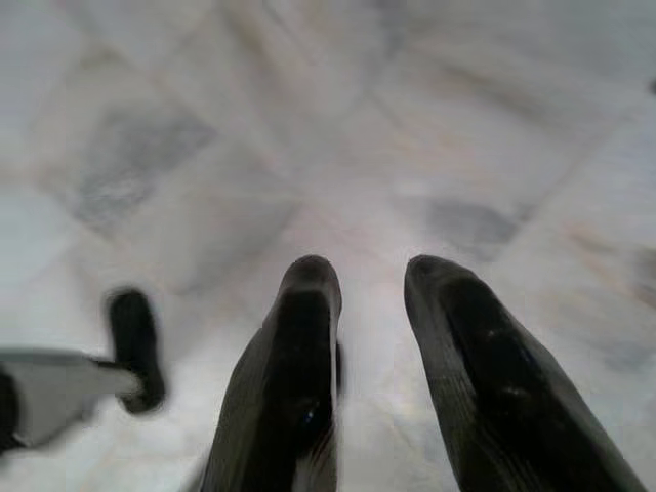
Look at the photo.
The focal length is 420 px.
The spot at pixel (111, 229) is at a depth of 664 mm.
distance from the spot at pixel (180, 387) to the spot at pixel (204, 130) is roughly 411 mm
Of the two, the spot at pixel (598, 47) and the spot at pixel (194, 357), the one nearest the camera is the spot at pixel (194, 357).
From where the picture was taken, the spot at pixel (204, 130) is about 671 mm away.
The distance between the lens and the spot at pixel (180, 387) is 640 mm.
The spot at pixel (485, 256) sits 637 mm from the camera.
